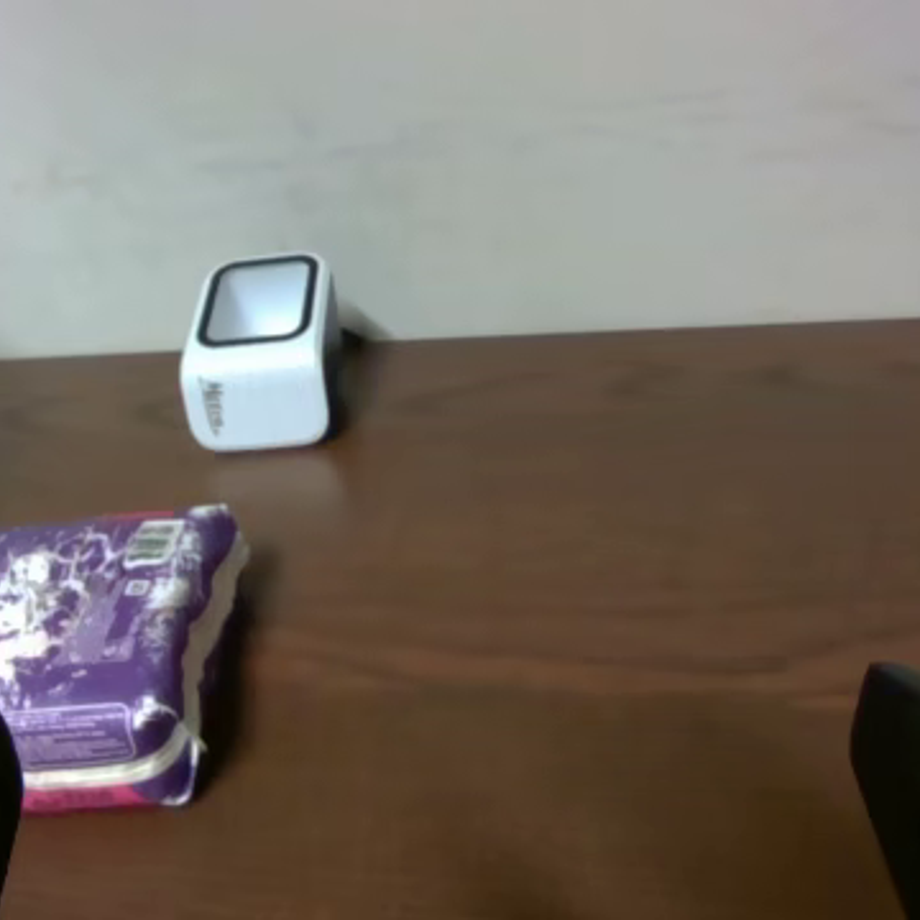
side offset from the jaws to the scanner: 0.091 metres to the left
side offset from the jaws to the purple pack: 0.127 metres to the left
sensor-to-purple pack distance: 0.288 metres
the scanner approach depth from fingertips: 0.394 metres
